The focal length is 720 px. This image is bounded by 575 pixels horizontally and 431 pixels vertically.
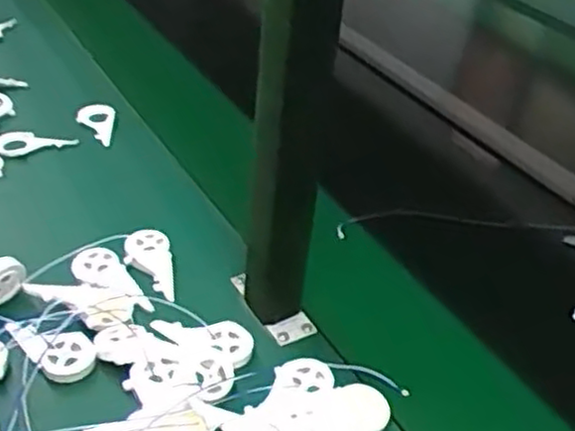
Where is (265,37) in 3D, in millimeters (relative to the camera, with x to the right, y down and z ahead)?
(-16, -129, 526)

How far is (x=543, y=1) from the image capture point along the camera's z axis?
1.965 metres

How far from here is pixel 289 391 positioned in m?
0.591

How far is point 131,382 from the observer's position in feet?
1.935

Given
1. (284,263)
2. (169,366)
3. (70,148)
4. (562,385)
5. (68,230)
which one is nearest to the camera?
(169,366)

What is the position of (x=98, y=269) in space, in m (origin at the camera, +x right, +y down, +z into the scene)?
(-0.182, 0.053, 0.696)

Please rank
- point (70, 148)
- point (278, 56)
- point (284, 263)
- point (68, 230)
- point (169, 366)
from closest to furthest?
point (278, 56) → point (169, 366) → point (284, 263) → point (68, 230) → point (70, 148)

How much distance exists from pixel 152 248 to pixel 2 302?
150 mm

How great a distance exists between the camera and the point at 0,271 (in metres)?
0.642

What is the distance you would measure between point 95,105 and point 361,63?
0.403m

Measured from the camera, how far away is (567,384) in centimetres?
100.8

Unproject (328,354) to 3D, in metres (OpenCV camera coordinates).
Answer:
(0.037, 0.125, 0.655)

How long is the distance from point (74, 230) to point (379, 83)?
0.537 meters

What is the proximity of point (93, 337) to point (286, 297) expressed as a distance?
0.176 meters

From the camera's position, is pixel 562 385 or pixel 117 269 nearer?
pixel 117 269

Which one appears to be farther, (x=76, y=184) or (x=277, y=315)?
(x=76, y=184)

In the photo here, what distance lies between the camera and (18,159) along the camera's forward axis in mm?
854

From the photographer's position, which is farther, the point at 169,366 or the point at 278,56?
the point at 169,366

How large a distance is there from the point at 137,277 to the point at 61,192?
7.43 inches

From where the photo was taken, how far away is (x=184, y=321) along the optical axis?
2.139ft

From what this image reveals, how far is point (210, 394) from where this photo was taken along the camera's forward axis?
0.581m

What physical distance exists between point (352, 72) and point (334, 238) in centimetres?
39.5

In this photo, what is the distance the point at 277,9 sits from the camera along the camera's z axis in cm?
51.8
